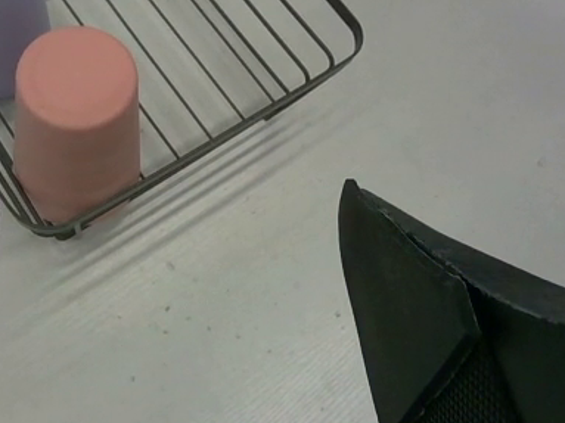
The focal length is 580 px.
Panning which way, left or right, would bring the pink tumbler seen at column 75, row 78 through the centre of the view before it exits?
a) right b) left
b)
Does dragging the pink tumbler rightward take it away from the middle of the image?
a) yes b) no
b)
